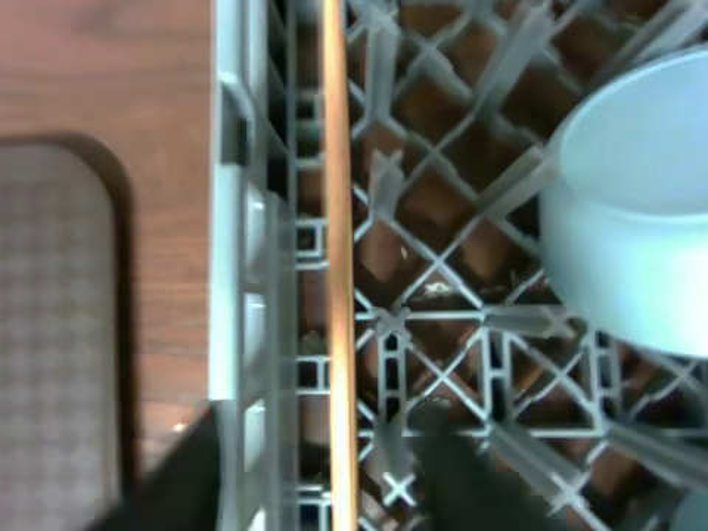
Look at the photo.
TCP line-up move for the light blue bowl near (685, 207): 11 centimeters right, 3 centimeters up
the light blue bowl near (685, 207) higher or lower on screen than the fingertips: Higher
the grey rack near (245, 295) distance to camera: 17 centimeters
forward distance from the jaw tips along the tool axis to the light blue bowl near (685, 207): 6 centimeters
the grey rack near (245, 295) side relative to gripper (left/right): Left
